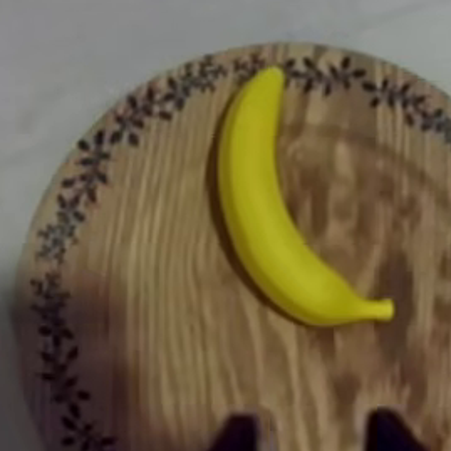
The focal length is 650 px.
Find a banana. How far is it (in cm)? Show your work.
Location: (270, 215)
Edge pixels: (230, 104), (335, 323)
Size in pixels = √((335 - 230)² + (323 - 104)²) = 243 px
Real size ≈ 14.6 cm
Distance from the camera = focal length × real size / size in pixels = 650 × 14.6 / 243 = 39.1 cm
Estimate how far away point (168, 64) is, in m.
0.41
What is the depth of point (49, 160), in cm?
38.6
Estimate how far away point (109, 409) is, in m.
0.36
